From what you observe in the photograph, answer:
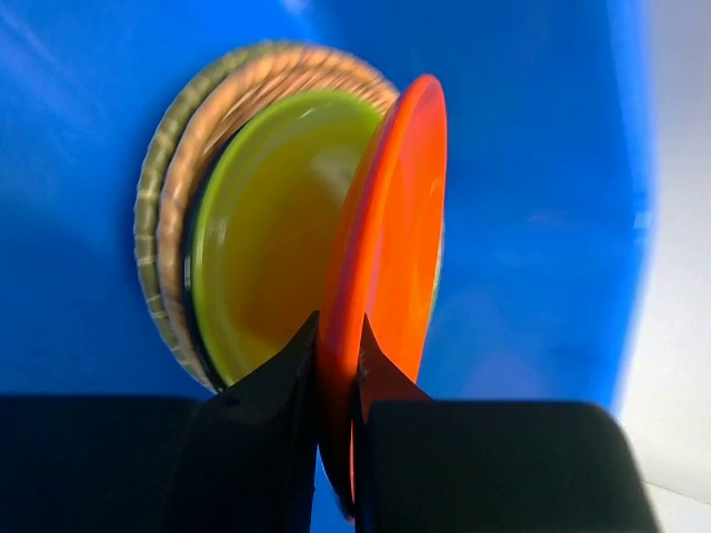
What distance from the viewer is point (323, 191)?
184 mm

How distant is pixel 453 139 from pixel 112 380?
0.708ft

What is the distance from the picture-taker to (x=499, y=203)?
11.00 inches

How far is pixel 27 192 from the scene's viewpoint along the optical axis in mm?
147

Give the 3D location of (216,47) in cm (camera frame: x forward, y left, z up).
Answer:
(19.4, 6.2, 10.0)

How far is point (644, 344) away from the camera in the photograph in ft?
1.45

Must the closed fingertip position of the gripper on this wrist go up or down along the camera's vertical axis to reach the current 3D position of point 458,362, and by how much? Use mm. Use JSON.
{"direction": "down", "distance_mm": 36}

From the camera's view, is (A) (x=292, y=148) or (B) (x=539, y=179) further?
(B) (x=539, y=179)

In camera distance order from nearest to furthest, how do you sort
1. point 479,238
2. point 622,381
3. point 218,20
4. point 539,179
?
point 218,20
point 622,381
point 539,179
point 479,238

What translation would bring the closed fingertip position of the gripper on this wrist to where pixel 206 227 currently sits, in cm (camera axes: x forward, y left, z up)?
(-0.3, 4.4, 3.1)

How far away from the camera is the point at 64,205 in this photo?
155 millimetres

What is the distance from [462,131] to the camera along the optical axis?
0.25 metres

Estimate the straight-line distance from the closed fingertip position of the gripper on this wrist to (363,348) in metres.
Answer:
0.04

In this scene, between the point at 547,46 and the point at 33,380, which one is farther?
the point at 547,46

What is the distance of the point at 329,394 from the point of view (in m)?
0.10

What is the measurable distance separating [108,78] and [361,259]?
13.3 centimetres

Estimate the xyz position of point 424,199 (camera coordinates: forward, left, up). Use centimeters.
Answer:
(20.0, -3.2, 3.3)

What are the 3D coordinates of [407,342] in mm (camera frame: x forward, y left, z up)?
(212, -25, -35)

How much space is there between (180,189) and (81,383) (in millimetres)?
84

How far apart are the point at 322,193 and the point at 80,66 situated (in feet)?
0.33

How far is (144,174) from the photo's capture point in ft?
0.51

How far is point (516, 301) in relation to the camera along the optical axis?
0.26m

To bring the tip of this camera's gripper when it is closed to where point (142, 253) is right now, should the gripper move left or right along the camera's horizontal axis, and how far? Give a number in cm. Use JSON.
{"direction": "left", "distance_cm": 7.0}

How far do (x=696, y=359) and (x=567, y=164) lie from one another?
31.8 centimetres

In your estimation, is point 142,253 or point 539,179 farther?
point 539,179

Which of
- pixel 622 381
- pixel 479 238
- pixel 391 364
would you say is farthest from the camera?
pixel 479 238

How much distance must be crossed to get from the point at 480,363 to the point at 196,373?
152 mm
